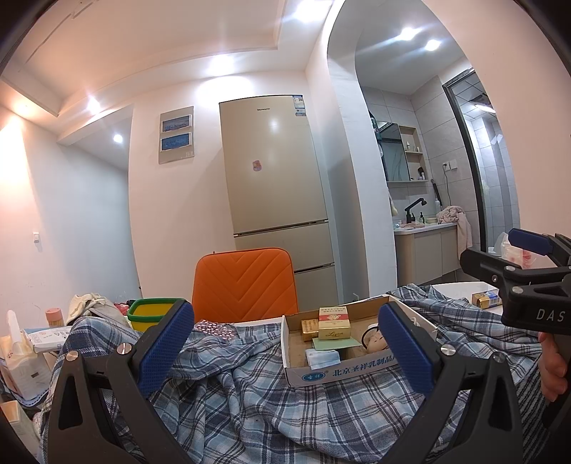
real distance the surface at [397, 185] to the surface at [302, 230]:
123.5cm
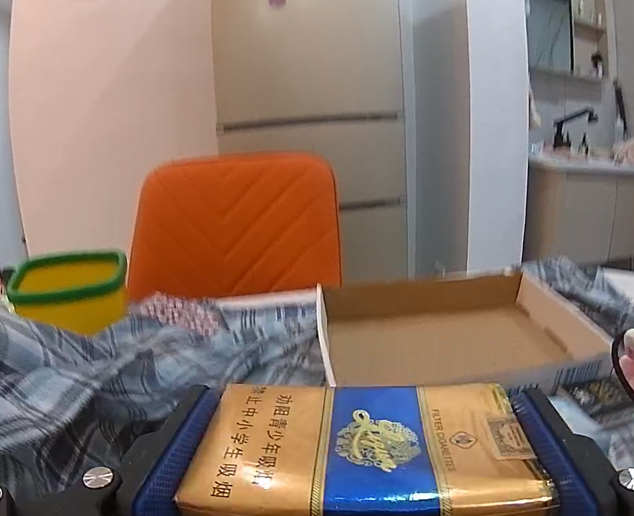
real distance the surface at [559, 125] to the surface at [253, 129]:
144.6cm
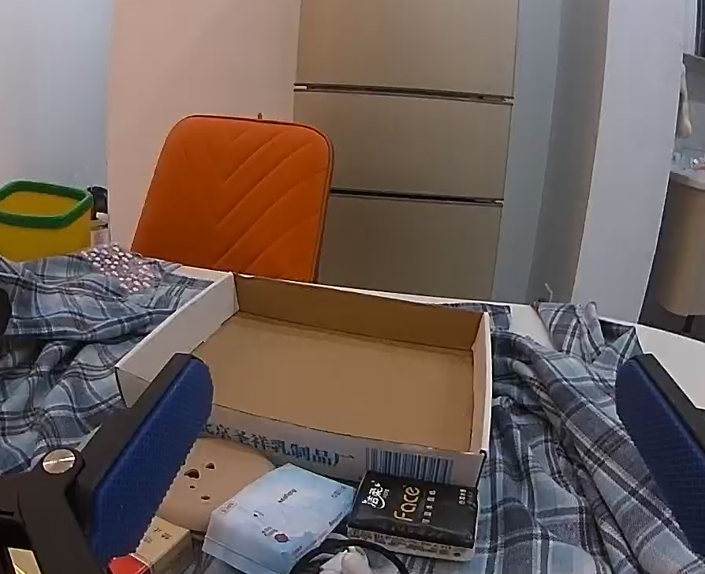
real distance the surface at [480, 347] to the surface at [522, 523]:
17.2cm
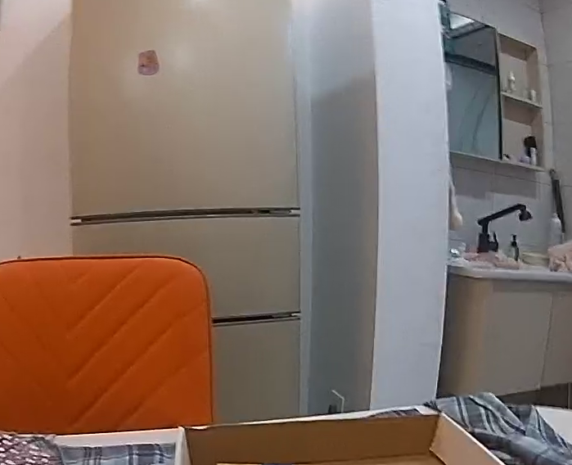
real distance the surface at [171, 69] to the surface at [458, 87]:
129.7cm
